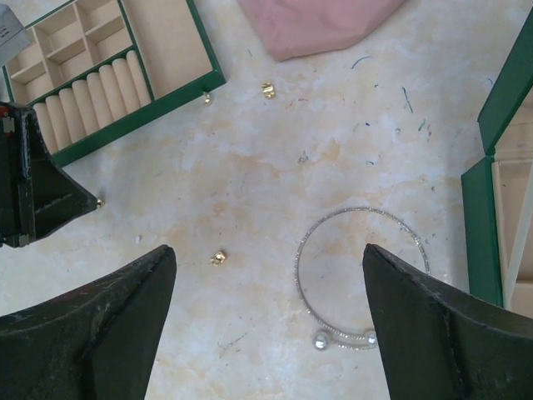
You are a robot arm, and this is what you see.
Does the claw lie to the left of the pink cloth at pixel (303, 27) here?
yes

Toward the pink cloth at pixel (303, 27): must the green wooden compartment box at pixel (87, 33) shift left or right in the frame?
right

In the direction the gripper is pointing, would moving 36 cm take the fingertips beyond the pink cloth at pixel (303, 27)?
yes

